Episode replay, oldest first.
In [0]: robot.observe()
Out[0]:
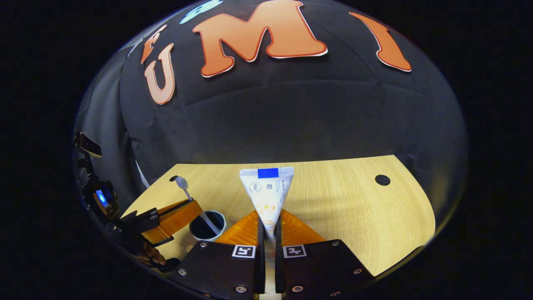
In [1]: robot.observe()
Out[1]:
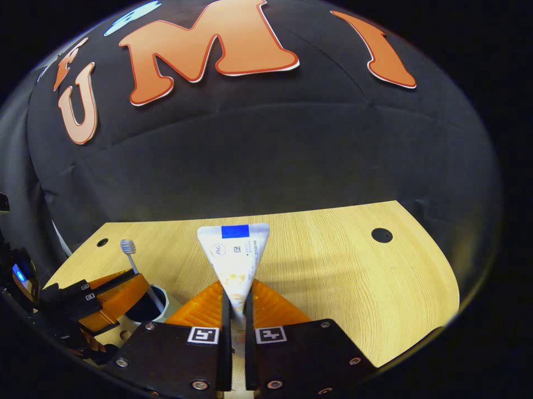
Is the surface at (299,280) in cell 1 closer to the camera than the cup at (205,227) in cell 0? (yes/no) No.
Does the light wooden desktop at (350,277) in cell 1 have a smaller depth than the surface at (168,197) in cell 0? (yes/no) Yes.
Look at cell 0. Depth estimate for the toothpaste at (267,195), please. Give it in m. About 0.116 m.
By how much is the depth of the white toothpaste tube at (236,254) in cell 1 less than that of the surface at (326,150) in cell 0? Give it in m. 0.287 m.
